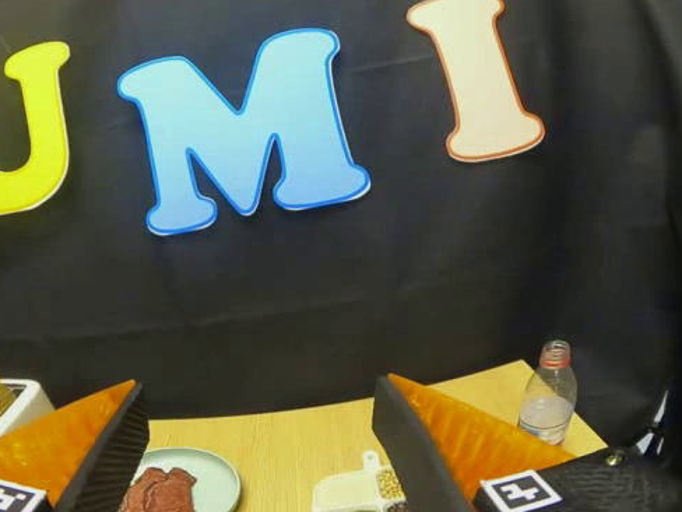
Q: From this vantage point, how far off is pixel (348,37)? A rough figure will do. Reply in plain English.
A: Pixel (348,37) sits 58 cm from the camera.
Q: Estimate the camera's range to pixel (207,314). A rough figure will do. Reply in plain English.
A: Pixel (207,314) lies at roughly 65 cm from the camera.
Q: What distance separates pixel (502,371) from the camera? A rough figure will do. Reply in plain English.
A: Looking through the camera, pixel (502,371) is about 67 cm away.
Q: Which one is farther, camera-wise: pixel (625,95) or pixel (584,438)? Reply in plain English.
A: Looking at pixel (625,95) and pixel (584,438), the one further back is pixel (625,95).
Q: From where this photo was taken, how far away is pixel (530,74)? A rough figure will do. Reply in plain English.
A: The estimated depth of pixel (530,74) from the camera is 62 cm.
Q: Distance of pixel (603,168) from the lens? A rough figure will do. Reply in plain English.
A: The depth of pixel (603,168) is 64 cm.
